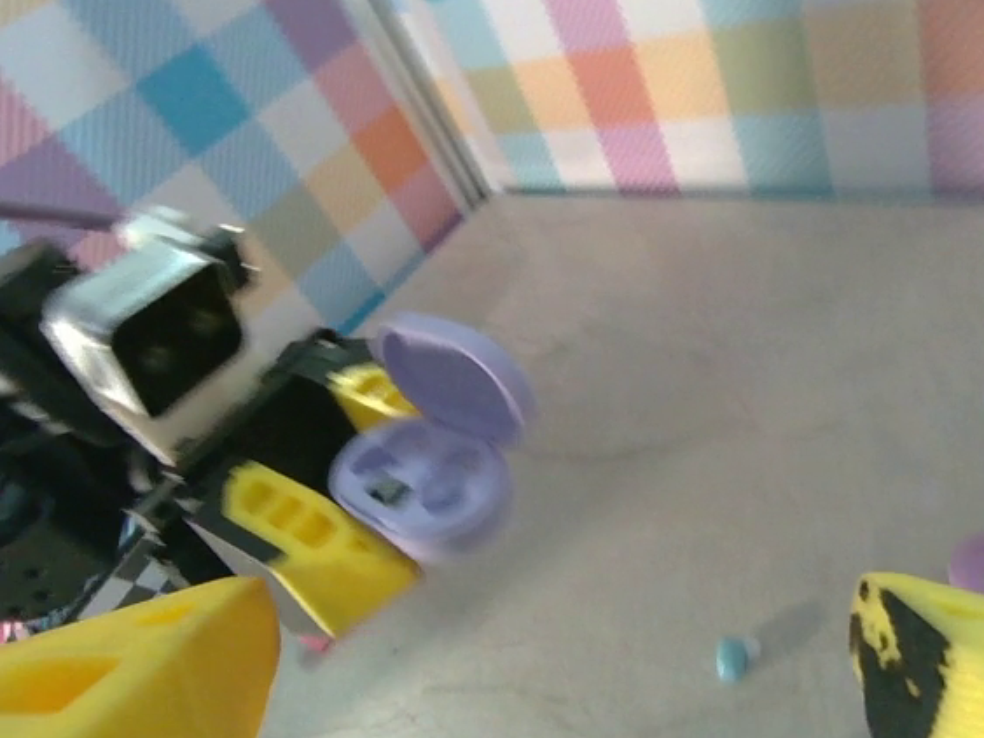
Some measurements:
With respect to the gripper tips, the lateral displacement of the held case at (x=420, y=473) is 0.040 meters to the left.
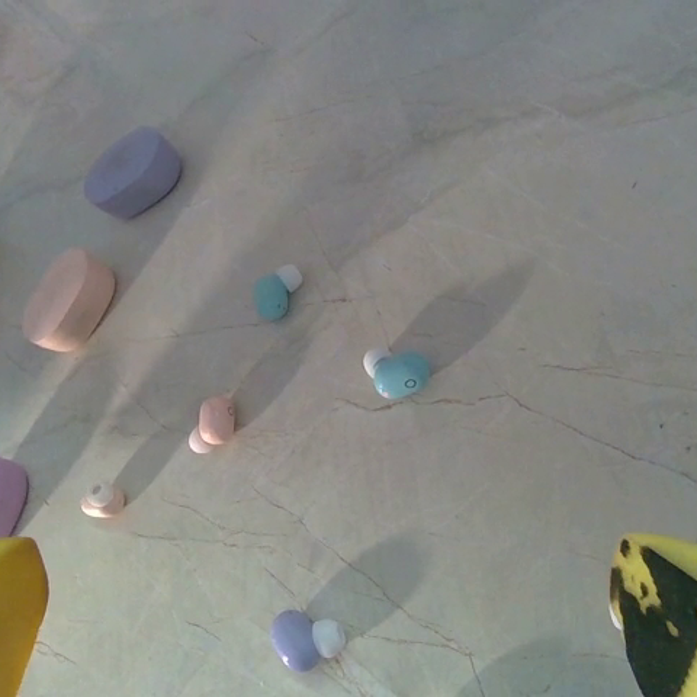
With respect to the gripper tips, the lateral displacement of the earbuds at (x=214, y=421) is 0.047 meters to the left.
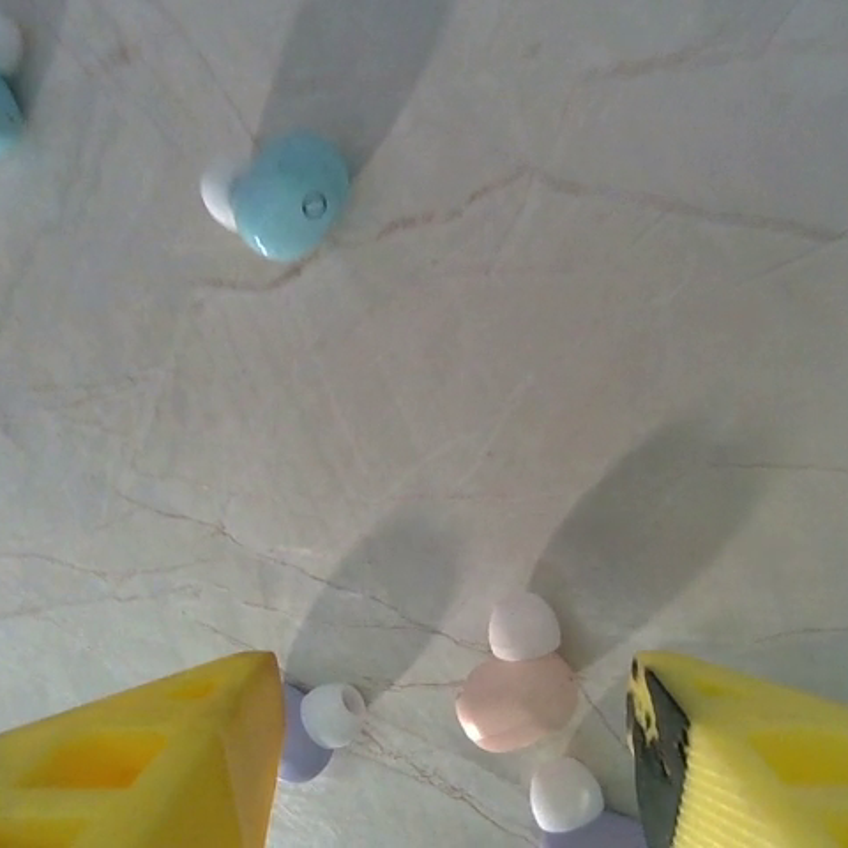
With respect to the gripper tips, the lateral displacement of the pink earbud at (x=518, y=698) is 0.012 meters to the right.
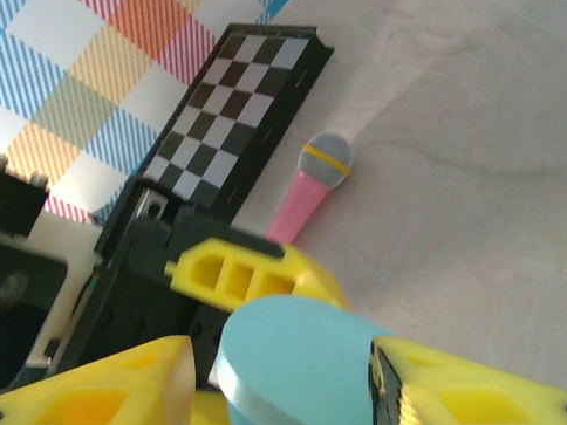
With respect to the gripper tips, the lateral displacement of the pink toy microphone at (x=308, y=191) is 0.031 meters to the right.
